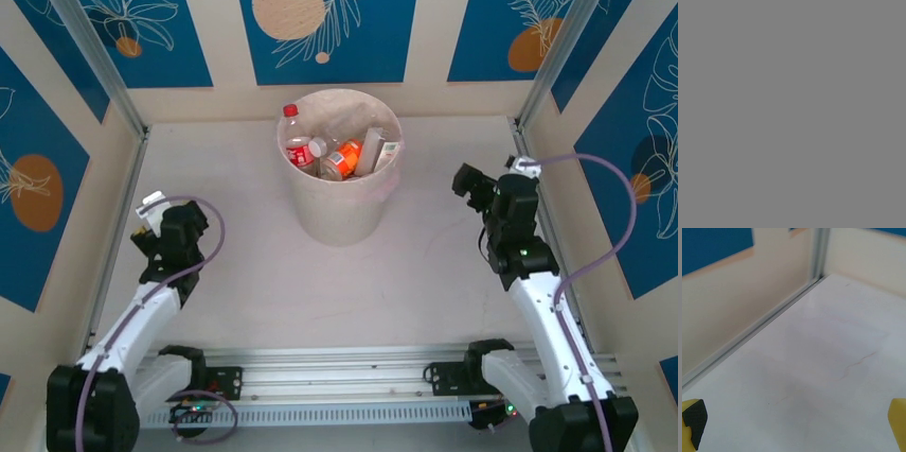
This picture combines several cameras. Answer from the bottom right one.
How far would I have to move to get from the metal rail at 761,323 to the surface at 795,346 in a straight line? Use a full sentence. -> A string stretched from the metal rail at 761,323 to the surface at 795,346 would measure 115 mm.
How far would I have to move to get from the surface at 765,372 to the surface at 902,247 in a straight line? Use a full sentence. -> A string stretched from the surface at 765,372 to the surface at 902,247 would measure 405 mm.
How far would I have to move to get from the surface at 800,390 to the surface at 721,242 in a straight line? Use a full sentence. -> A string stretched from the surface at 800,390 to the surface at 721,242 would measure 256 mm.
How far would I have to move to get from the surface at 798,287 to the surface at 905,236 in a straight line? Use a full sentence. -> A string stretched from the surface at 798,287 to the surface at 905,236 would measure 277 mm.
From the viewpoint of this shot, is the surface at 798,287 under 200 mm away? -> no
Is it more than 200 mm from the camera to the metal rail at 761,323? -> yes
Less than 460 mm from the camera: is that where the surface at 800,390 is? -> yes
